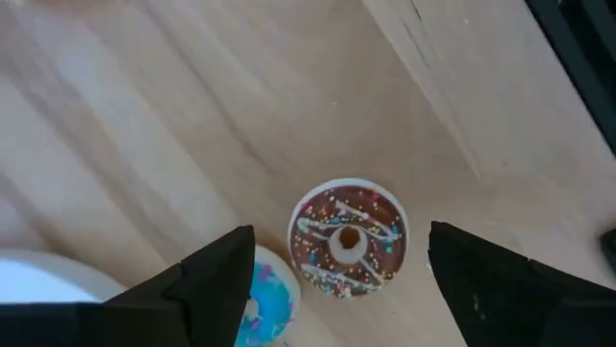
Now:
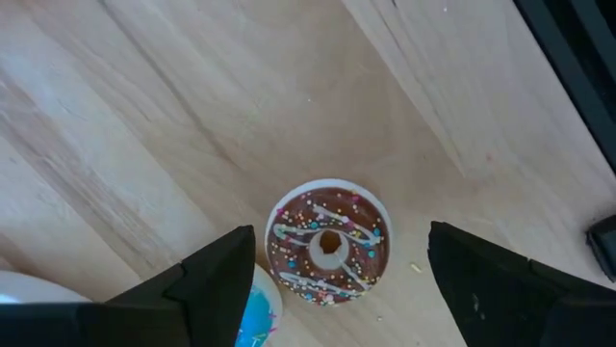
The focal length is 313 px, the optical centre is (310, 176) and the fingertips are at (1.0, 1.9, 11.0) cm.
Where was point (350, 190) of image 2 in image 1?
[371, 189]
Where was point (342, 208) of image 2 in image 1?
[363, 205]
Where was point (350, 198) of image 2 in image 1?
[371, 196]
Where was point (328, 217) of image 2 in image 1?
[349, 213]
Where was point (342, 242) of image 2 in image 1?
[360, 238]
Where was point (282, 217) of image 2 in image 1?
[306, 211]
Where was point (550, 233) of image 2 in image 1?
[563, 238]
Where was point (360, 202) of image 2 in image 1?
[380, 201]
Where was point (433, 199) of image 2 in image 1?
[449, 200]
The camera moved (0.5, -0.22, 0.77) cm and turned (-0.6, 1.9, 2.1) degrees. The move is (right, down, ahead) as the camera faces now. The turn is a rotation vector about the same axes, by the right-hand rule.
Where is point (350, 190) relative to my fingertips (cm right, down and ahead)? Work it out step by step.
Same point in image 1: (371, 189)
Lens distortion: small
Corrected for the turn = (371, 189) rotated by (0.6, -1.9, -2.1) degrees = (361, 184)
Disparity in x = 361 - 350 = 11 px
Pixels from centre = 361 - 310 = 51 px
Depth = (focal length * move right - pixels from centre * move ahead) / disparity = (313 * 0.5 - 51 * 0.77) / 11 = (156.5 - 39.27) / 11 = 117.23 / 11 = 10.7 cm
Right of the camera = (x - centre x) * depth / focal length = (350 - 310) * 10.7 / 313 = 1.4 cm
Down from the camera = (y - centre y) * depth / focal length = (190 - 176) * 10.7 / 313 = 0.5 cm
From the fingertips = (right, down, depth) - fingertips = (1.4, 0.5, 10.7) - (1.0, 1.9, 11.0) = (0.4, -1.4, -0.3) cm
If I closed now, would that point be between the fingertips? maybe
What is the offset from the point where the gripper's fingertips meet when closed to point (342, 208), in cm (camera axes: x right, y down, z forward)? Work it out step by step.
Same point in image 1: (363, 205)
Lens distortion: small
Corrected for the turn = (363, 205) rotated by (0.6, -1.9, -2.1) degrees = (353, 200)
Disparity in x = 353 - 342 = 11 px
Pixels from centre = 353 - 310 = 43 px
Depth = (focal length * move right - pixels from centre * move ahead) / disparity = (313 * 0.5 - 43 * 0.77) / 11 = (156.5 - 33.11) / 11 = 123.39 / 11 = 11.2 cm
Right of the camera = (x - centre x) * depth / focal length = (342 - 310) * 11.2 / 313 = 1.1 cm
Down from the camera = (y - centre y) * depth / focal length = (208 - 176) * 11.2 / 313 = 1.1 cm
From the fingertips = (right, down, depth) - fingertips = (1.1, 1.1, 11.2) - (1.0, 1.9, 11.0) = (0.1, -0.8, 0.2) cm
If I closed now, would that point be between the fingertips? yes
